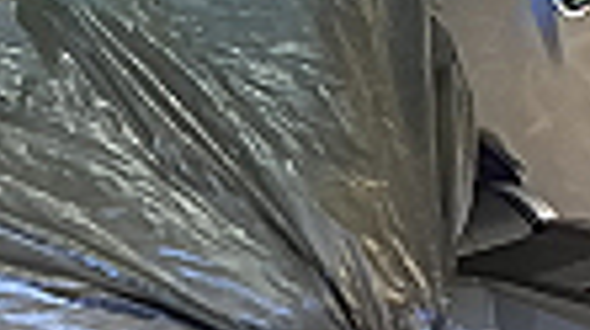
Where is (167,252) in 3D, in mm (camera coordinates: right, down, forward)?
(-36, 25, 137)

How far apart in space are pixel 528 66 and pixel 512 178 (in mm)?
137

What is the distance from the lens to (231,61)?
158mm

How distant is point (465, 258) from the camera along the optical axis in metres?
0.339

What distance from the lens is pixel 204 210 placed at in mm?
139

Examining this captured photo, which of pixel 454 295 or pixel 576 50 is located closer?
pixel 454 295

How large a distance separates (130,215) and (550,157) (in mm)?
529

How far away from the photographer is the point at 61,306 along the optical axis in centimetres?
13.8

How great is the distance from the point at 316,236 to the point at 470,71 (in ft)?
1.503

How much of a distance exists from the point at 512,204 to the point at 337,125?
33.5cm

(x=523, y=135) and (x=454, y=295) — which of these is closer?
(x=454, y=295)

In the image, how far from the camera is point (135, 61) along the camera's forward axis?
0.162m

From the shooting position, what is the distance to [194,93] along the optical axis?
15.5 cm

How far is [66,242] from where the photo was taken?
139mm

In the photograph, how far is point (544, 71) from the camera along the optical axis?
558mm

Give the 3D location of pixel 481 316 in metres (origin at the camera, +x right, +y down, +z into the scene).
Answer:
(0.106, 0.086, 0.279)

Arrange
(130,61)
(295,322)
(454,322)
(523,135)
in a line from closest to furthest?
(295,322) < (130,61) < (454,322) < (523,135)

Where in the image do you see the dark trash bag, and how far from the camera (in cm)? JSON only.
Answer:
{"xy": [209, 130], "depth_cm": 14.9}
